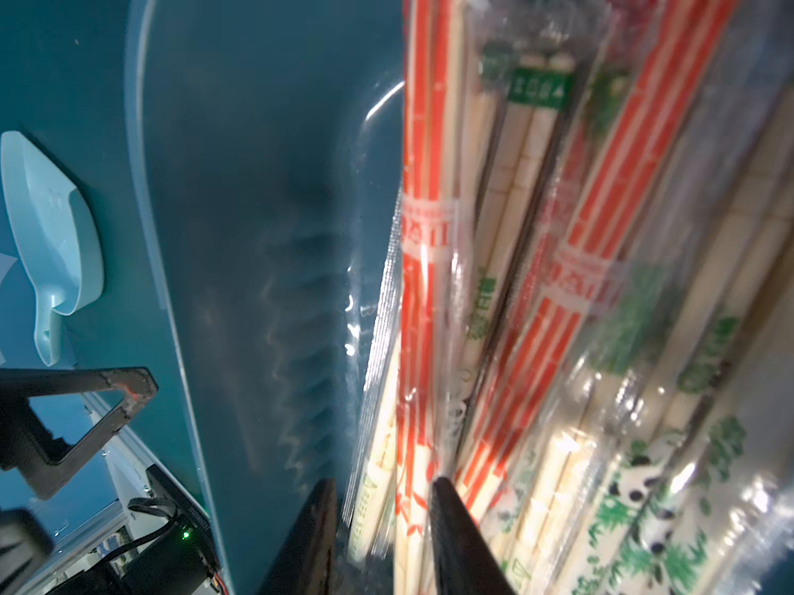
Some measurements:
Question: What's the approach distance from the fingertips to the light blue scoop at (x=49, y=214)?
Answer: 27.5 centimetres

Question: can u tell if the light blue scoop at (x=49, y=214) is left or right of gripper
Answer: left

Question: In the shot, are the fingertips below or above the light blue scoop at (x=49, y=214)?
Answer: below

